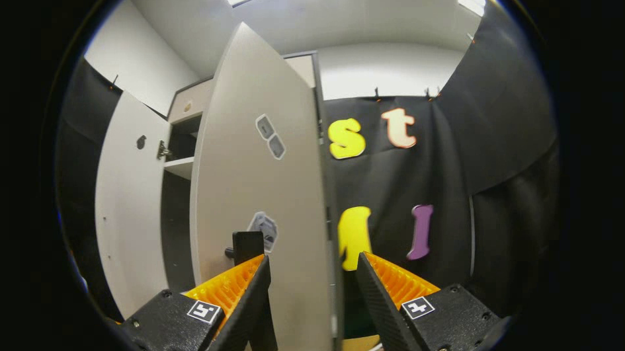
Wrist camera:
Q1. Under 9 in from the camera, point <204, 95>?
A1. no

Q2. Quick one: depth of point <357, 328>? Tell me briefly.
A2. 25.3 in.

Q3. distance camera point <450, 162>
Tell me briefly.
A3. Somewhere near 31.9 in.

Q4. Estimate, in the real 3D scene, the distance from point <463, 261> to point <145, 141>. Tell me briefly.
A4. Straight line: 55.1 in.

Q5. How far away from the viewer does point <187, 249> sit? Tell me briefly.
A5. It's 20.0 in away.

